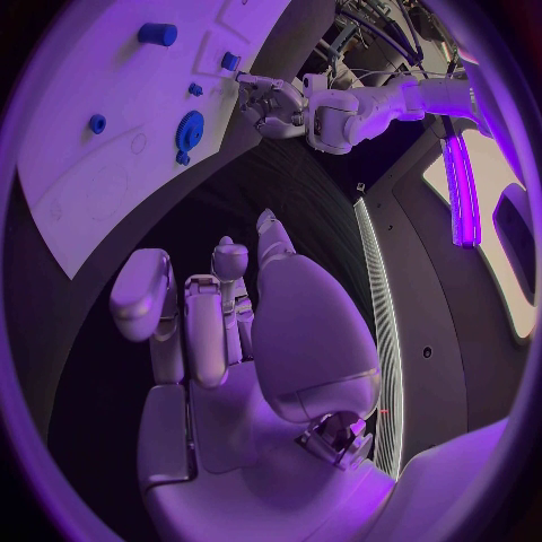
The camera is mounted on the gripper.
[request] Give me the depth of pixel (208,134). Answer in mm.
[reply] 236
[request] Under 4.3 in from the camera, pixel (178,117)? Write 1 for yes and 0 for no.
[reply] 0
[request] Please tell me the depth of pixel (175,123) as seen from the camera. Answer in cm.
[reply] 14.9
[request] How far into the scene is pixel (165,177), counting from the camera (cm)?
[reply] 19.6
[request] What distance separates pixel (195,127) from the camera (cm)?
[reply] 17.3
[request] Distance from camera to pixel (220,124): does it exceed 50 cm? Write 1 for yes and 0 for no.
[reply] 0
